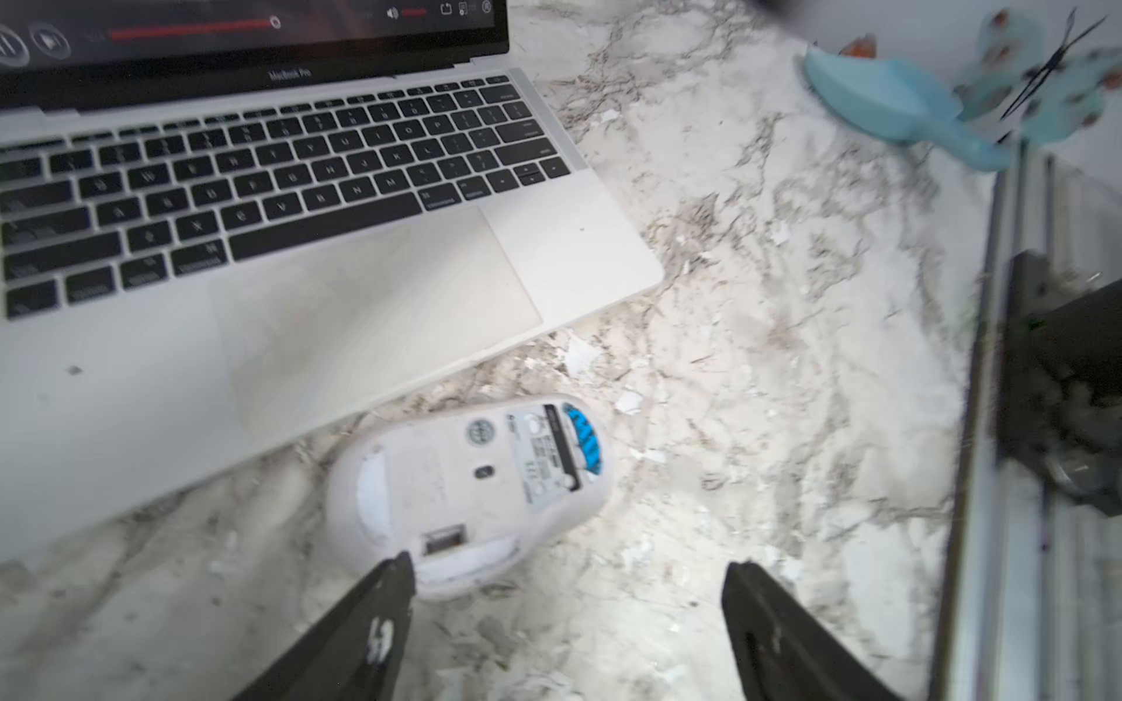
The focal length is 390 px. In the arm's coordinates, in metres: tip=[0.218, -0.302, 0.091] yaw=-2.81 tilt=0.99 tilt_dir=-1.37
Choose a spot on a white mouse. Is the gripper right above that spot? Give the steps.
White mouse: pixel (465, 485)
Going straight down, the gripper lands at: (528, 585)
Offset right in the picture: about -0.029 m
Offset up in the picture: about 0.030 m
Picture right, in the arm's axes = (cos(yaw), sin(yaw)) = (cos(-2.81), sin(-2.81)) = (-0.946, -0.326)
Picture up, in the arm's axes = (-sin(yaw), cos(yaw)) = (0.326, -0.946)
Move = offset right * picture right + offset up * picture up = -0.029 * (-0.946, -0.326) + 0.030 * (0.326, -0.946) = (0.037, -0.019) m
New position = tip + move = (0.218, -0.302) + (0.037, -0.019) = (0.255, -0.321) m
Length of the move = sqrt(0.037^2 + (-0.019)^2) = 0.042 m
Lined up (within 0.02 m)? 0.042 >= 0.02, so no
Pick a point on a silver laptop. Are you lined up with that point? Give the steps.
Silver laptop: pixel (305, 205)
Going straight down, the gripper lands at: (528, 585)
Offset right in the picture: about -0.131 m
Offset up in the picture: about 0.170 m
Picture right, in the arm's axes = (cos(yaw), sin(yaw)) = (cos(-2.81), sin(-2.81)) = (-0.946, -0.326)
Picture up, in the arm's axes = (-sin(yaw), cos(yaw)) = (0.326, -0.946)
Move = offset right * picture right + offset up * picture up = -0.131 * (-0.946, -0.326) + 0.170 * (0.326, -0.946) = (0.179, -0.118) m
New position = tip + move = (0.218, -0.302) + (0.179, -0.118) = (0.397, -0.420) m
Length of the move = sqrt(0.179^2 + (-0.118)^2) = 0.214 m
Lined up (within 0.02 m)? 0.214 >= 0.02, so no
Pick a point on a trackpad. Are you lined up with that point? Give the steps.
Trackpad: pixel (345, 322)
Going straight down, the gripper lands at: (528, 585)
Offset right in the picture: about -0.096 m
Offset up in the picture: about 0.105 m
Picture right, in the arm's axes = (cos(yaw), sin(yaw)) = (cos(-2.81), sin(-2.81)) = (-0.946, -0.326)
Picture up, in the arm's axes = (-sin(yaw), cos(yaw)) = (0.326, -0.946)
Move = offset right * picture right + offset up * picture up = -0.096 * (-0.946, -0.326) + 0.105 * (0.326, -0.946) = (0.125, -0.068) m
New position = tip + move = (0.218, -0.302) + (0.125, -0.068) = (0.343, -0.370) m
Length of the move = sqrt(0.125^2 + (-0.068)^2) = 0.142 m
Lined up (within 0.02 m)? 0.142 >= 0.02, so no
